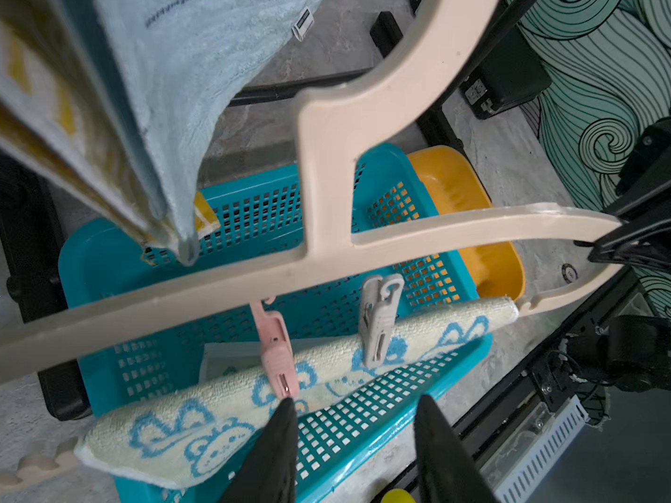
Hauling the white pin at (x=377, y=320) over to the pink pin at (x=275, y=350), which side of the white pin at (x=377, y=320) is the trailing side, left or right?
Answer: right
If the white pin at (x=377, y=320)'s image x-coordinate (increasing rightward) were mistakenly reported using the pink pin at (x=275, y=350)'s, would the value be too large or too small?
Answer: too small
